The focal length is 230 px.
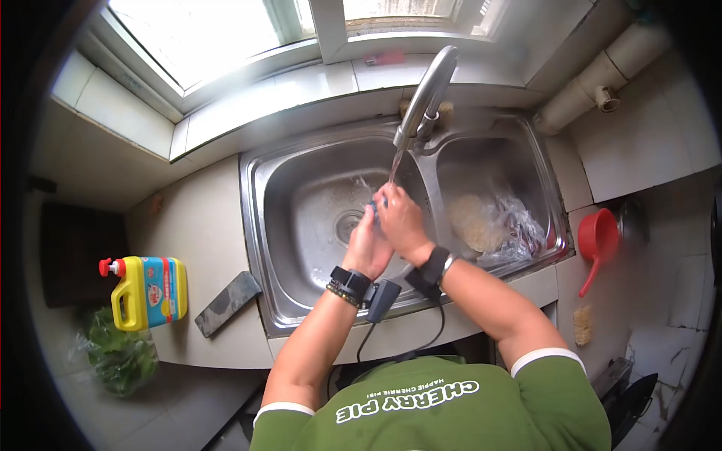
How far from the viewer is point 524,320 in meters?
0.240

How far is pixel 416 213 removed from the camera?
0.373m

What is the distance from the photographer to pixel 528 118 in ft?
1.534

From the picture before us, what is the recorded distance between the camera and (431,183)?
47.4cm

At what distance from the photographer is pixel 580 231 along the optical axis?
1.373ft

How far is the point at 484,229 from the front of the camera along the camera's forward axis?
0.584 metres

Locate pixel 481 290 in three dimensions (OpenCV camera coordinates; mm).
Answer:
(144, 77, 289)

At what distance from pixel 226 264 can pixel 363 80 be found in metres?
0.478

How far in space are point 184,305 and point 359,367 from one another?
1.525ft

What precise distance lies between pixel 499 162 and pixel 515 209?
0.155 metres

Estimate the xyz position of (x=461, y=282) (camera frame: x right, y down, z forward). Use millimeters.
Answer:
(121, 68, 311)

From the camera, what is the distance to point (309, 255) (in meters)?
0.627

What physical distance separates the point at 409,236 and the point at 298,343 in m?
0.229

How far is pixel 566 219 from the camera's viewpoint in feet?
1.500

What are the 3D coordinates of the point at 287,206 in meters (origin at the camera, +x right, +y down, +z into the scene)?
(-0.234, -0.076, 0.577)

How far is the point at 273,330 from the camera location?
422 millimetres
